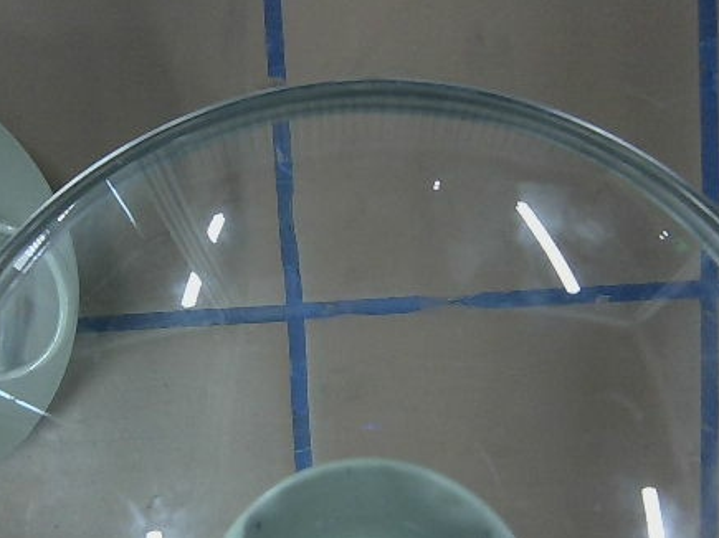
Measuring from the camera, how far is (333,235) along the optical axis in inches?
17.40

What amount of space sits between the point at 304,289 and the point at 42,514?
0.215 m

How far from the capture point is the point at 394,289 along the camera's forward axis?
0.444 meters

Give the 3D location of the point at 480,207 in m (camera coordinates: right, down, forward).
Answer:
(0.067, -0.035, 0.440)

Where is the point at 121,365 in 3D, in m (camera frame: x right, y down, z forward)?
(-0.142, 0.057, 0.448)

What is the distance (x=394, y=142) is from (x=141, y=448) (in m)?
0.234

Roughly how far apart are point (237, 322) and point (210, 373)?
0.114 ft

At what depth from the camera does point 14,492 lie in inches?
17.86

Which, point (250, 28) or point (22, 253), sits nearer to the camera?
point (22, 253)

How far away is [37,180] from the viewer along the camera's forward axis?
401 mm

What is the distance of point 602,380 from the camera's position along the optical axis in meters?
0.446

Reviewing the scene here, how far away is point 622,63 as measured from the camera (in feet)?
1.428

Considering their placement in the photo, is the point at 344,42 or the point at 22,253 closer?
the point at 22,253

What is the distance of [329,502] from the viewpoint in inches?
5.78

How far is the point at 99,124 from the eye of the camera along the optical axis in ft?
1.440

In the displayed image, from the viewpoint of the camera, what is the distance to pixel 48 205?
7.90 inches

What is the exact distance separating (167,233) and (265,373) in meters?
0.100

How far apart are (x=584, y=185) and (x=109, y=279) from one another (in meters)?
0.276

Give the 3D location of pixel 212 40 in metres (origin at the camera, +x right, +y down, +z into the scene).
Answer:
(-0.083, -0.129, 0.436)

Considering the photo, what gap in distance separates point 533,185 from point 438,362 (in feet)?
0.369

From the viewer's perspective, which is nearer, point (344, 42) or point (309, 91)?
point (309, 91)
